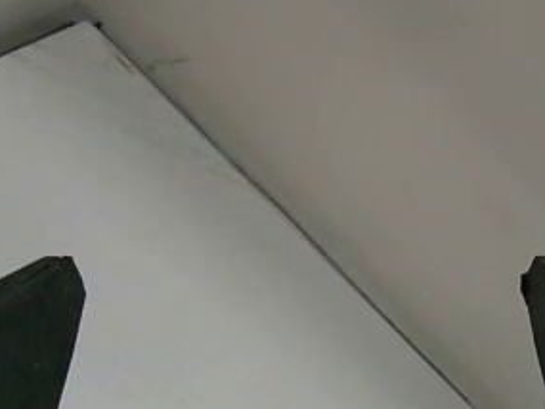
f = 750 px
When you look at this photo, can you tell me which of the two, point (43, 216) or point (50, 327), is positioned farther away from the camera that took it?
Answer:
Point (43, 216) is more distant.
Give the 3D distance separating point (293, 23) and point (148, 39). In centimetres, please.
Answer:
Looks like 17 cm.
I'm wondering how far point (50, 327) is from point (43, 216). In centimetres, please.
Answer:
Around 48 cm, point to point.
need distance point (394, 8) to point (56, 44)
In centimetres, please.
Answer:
Straight line: 32 cm.
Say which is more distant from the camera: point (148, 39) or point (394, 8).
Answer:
Point (148, 39), I'd say.
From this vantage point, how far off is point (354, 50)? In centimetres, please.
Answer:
Point (354, 50) sits about 74 cm away.
